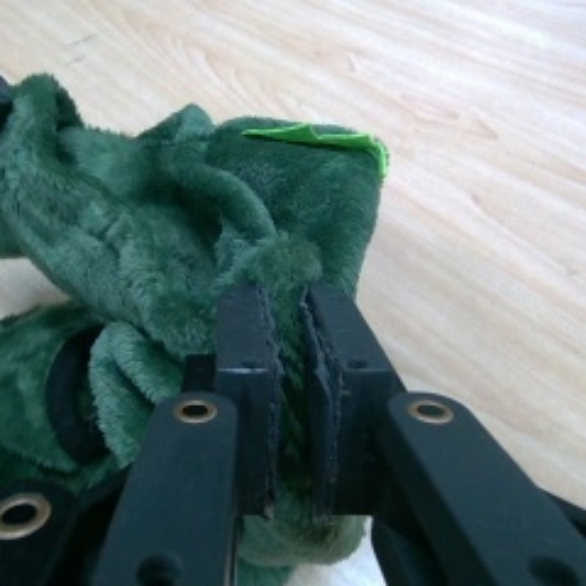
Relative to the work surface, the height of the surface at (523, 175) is 0.0cm.
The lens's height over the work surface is 18.8cm.
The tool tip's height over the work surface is 9.4cm.
